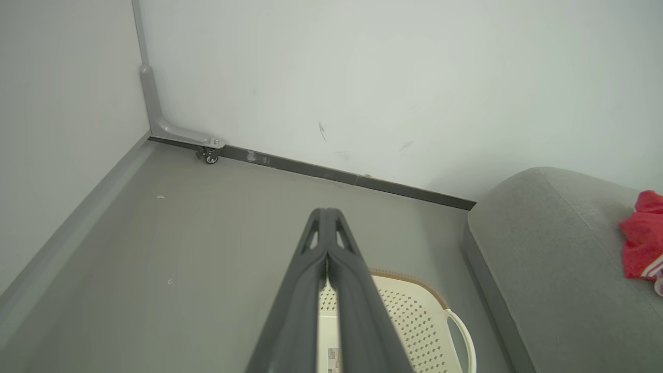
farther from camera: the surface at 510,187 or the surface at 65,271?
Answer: surface at 510,187
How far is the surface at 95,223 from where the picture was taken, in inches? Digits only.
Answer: 22.7
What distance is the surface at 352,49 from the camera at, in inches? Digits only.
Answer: 25.0
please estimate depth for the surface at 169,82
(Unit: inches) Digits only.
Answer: 27.7
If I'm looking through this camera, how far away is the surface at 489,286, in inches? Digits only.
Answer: 25.6
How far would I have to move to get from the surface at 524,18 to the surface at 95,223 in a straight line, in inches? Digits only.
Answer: 44.5
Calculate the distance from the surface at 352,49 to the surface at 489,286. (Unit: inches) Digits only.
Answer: 28.0
